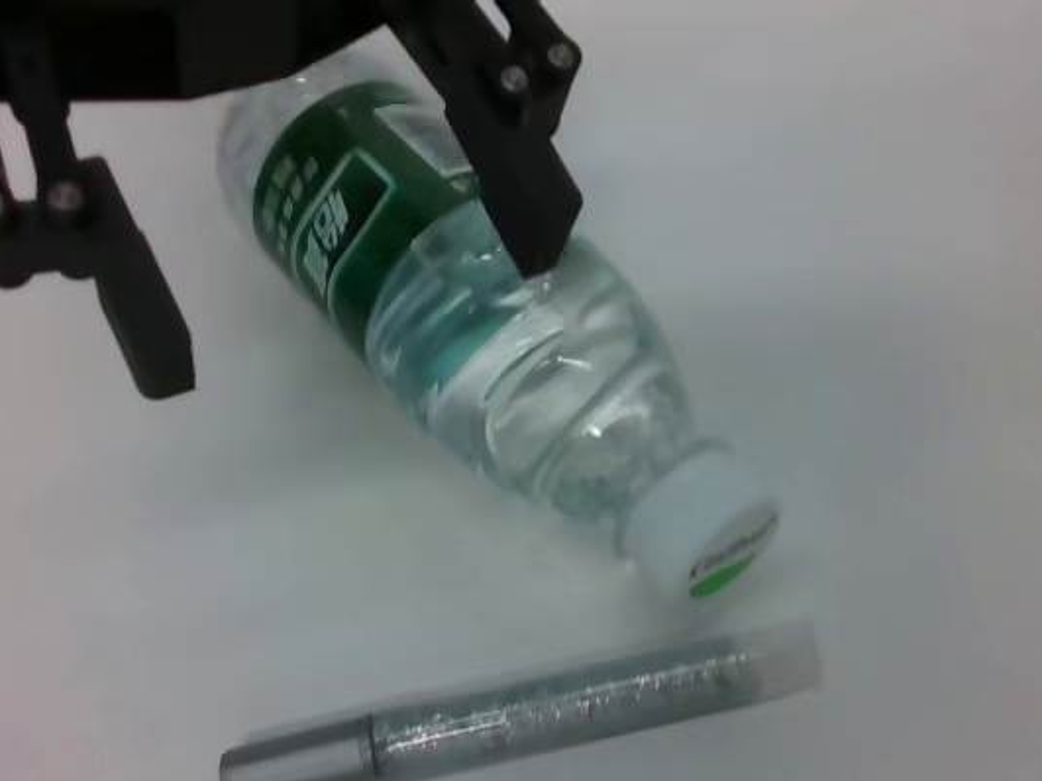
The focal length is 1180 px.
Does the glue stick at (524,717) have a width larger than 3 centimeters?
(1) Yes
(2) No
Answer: (2)
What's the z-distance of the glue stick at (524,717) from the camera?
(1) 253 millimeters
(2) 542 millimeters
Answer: (1)
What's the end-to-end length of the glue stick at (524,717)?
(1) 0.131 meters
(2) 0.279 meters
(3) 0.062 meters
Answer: (1)
